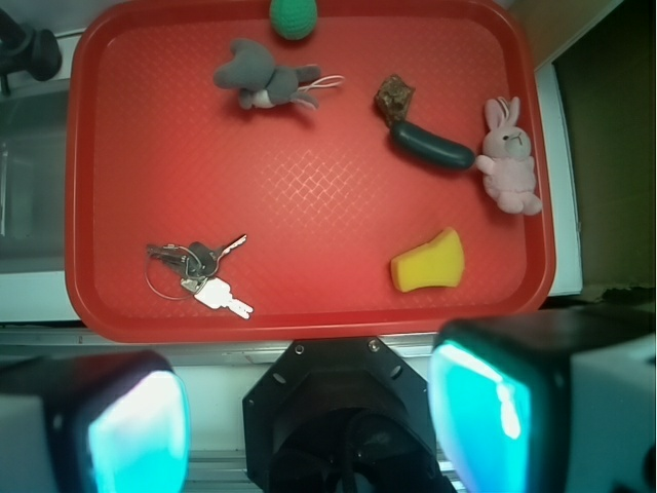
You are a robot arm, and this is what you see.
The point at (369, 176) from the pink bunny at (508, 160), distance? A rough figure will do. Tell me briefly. Going straight from the point at (369, 176) to the pink bunny at (508, 160) covers 4 inches.
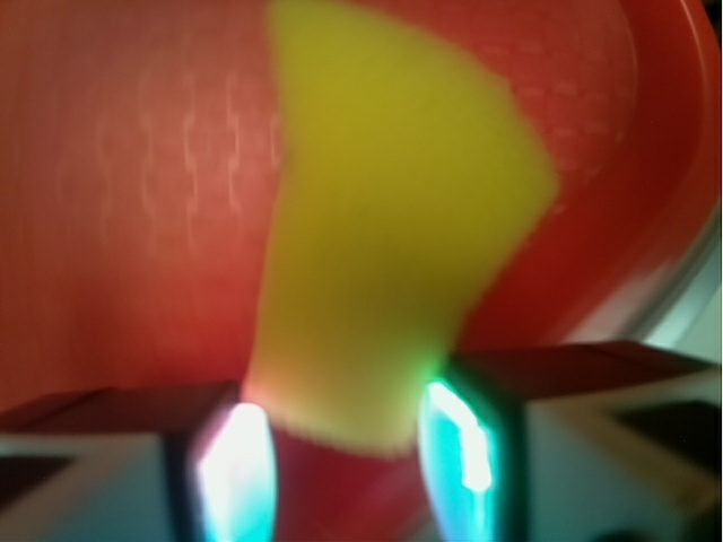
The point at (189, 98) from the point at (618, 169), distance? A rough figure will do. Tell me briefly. Going straight from the point at (189, 98) to the point at (618, 169) covers 4 inches.
